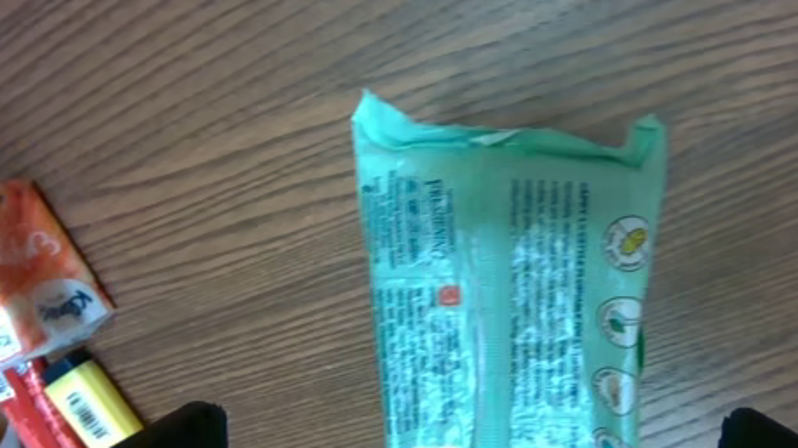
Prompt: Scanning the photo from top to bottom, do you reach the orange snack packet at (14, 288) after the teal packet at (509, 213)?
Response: Yes

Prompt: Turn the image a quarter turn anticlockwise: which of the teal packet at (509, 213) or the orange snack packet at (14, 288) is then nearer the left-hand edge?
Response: The teal packet

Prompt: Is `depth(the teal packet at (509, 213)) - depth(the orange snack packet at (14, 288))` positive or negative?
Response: Negative

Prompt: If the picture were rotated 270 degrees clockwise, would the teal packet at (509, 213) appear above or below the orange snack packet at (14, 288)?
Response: Above

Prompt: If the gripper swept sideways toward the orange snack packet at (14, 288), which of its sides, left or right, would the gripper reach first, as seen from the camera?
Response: Right

